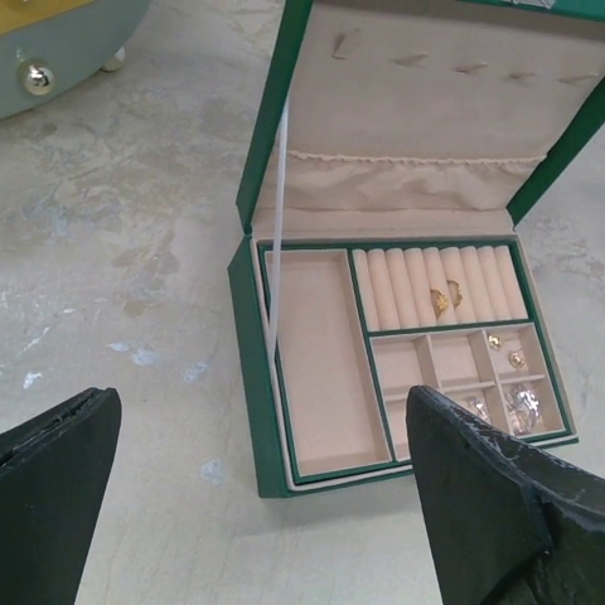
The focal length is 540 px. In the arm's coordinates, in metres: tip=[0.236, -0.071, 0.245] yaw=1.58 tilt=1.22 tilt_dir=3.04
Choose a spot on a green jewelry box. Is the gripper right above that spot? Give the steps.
Green jewelry box: at (439, 100)
Where the gripper would land: (176, 468)
Error right in the picture ≈ 0.127 m
Error up in the picture ≈ 0.206 m
Picture right, in the arm's axes = (cos(yaw), sin(yaw)) = (cos(1.58), sin(1.58)) = (-0.009, 1.000)
Picture up, in the arm's axes = (-sin(yaw), cos(yaw)) = (-1.000, -0.009)
Move = error right * picture right + error up * picture up = 0.127 * (-0.009, 1.000) + 0.206 * (-1.000, -0.009) = (-0.207, 0.125) m
Target = tip + move = (0.236, -0.071) + (-0.207, 0.125) = (0.029, 0.054) m
Length of the move = sqrt((-0.207)^2 + 0.125^2) = 0.242 m
Lined up (within 0.02 m)? 0.242 >= 0.02, so no
